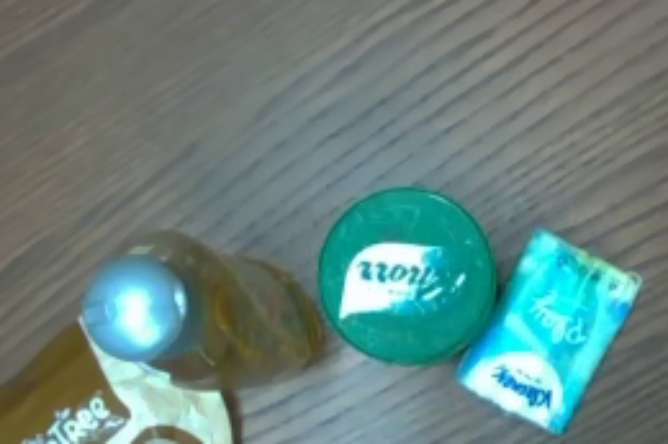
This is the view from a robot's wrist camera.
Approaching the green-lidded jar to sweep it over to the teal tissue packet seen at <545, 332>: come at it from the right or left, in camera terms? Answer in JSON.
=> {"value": "left"}
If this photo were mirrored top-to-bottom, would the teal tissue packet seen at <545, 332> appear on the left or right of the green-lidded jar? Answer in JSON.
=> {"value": "right"}
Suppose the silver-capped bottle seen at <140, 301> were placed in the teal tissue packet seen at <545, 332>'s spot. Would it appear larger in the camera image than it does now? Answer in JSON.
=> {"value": "no"}
